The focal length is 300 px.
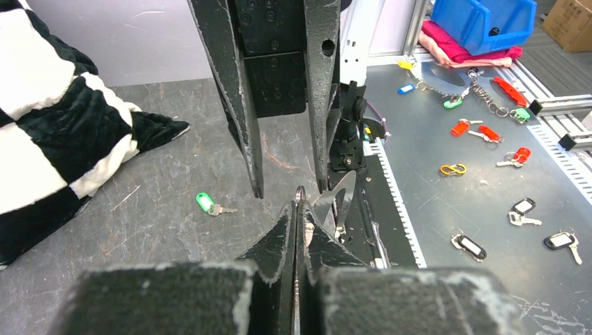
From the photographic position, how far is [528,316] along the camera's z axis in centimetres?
42.9

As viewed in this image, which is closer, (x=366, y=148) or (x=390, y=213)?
(x=390, y=213)

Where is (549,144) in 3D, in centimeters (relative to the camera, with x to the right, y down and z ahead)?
(52.8, -5.2, 63.4)

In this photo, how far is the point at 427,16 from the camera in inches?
35.86

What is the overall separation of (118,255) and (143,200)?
110 millimetres

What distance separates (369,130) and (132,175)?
50.9 cm

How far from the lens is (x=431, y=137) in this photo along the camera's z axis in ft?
2.15

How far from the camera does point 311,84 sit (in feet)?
0.56

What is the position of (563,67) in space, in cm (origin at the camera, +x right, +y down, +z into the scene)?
(183.6, -70.9, 209.2)

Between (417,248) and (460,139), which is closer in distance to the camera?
(417,248)

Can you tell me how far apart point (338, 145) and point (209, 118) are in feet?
1.03

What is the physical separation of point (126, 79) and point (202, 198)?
502 mm

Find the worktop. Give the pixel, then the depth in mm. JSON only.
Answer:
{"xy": [174, 160], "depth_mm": 633}

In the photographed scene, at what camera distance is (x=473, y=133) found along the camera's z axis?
2.157 ft

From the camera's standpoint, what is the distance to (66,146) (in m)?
0.49

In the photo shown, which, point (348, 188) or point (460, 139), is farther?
point (460, 139)

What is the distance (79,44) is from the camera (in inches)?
29.20

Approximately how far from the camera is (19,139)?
0.46 metres
